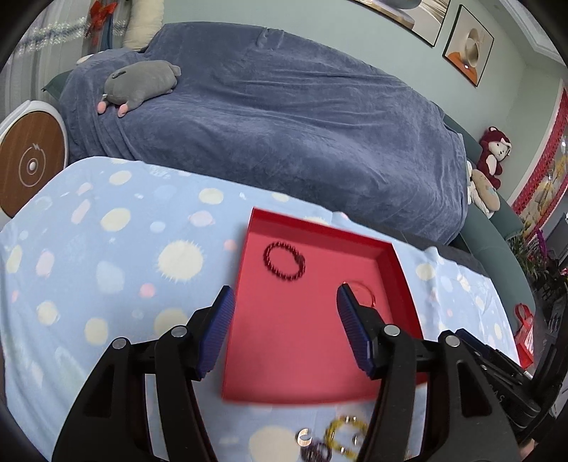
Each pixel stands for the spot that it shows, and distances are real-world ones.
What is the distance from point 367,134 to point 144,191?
3.585 ft

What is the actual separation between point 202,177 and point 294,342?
13.32 inches

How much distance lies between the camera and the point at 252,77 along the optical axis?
938 mm

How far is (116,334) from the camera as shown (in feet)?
0.539

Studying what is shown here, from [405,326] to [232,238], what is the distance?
0.285 m

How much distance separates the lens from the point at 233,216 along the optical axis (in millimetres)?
350

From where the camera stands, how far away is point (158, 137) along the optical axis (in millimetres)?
679

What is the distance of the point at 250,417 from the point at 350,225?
0.374 meters

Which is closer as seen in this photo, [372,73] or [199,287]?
[199,287]

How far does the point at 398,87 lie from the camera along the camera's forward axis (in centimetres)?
110.2

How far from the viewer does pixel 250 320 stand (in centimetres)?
23.5

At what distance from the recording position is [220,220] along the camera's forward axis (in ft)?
1.101

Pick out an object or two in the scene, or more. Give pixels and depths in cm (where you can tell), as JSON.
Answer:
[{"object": "red tray", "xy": [305, 369], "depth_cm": 20.9}, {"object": "thin gold bangle", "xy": [362, 291]}, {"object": "round wooden-topped stool", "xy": [28, 160]}, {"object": "blue-grey blanket", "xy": [284, 117], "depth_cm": 94.1}, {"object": "grey plush toy", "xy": [142, 83], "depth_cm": 64.1}, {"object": "dark red bead bracelet", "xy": [284, 261]}]

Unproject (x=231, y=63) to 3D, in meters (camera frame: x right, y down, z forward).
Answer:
(-0.293, -0.933, 0.932)

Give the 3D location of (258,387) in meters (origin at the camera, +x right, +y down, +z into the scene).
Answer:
(-0.026, 0.160, 0.181)

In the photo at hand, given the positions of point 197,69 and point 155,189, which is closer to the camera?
point 155,189

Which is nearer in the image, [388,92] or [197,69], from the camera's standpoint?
[197,69]

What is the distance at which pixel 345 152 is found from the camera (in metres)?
0.863
